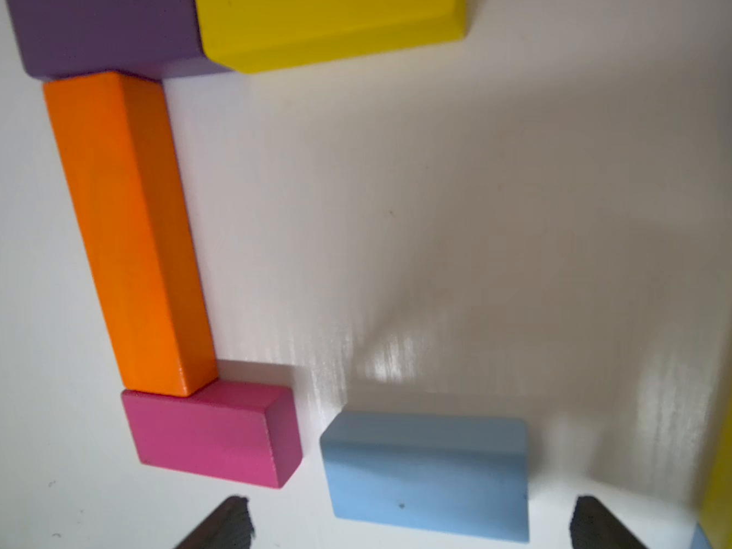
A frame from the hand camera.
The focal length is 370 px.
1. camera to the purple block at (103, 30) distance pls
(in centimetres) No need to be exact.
10 centimetres
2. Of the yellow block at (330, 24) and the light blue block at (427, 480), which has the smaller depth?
The yellow block
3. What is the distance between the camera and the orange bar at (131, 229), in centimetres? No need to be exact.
11 centimetres
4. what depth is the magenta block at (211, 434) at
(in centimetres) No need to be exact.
12 centimetres
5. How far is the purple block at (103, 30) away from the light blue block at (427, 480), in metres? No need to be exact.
0.14 metres
